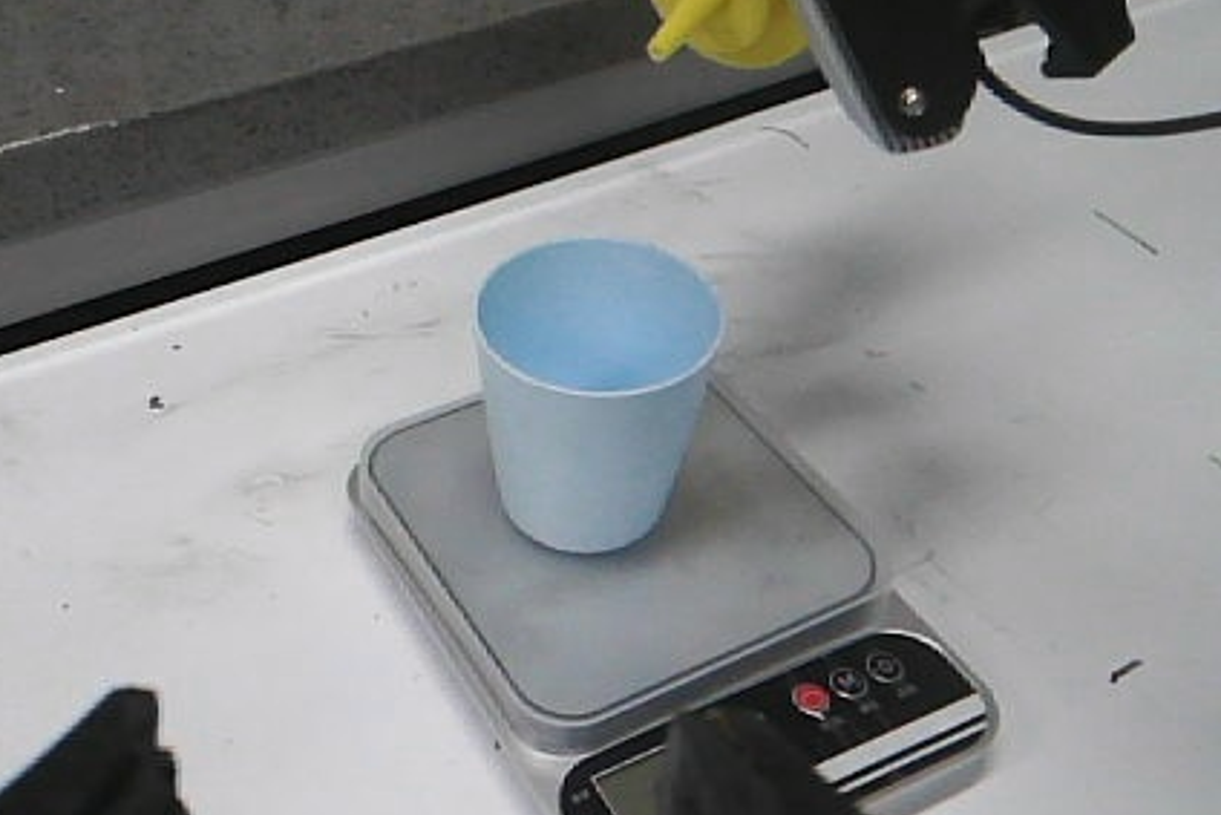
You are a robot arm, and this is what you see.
Q1. The length of the cup is what? [inches] Roughly is fine. Answer in JSON.
A1. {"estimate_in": 4}

Q2. From this vantage point, how far off is the cup? [inches] Roughly is fine. Answer in JSON.
A2. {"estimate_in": 18}

Q3. Planning a pinch grasp: is the cup narrower than the 1 in finger gap? Answer in JSON.
A3. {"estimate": false}

